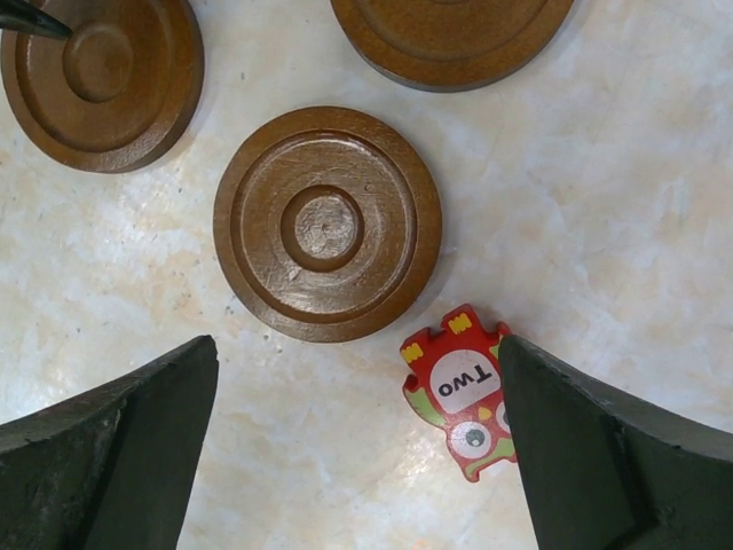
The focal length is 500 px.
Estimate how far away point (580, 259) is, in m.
0.220
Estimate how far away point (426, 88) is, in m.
0.218
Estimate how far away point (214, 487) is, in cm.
26.9
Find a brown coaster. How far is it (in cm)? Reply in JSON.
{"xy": [328, 203], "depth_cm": 23.3}
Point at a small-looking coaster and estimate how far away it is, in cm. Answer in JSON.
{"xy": [446, 45], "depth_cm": 21.2}
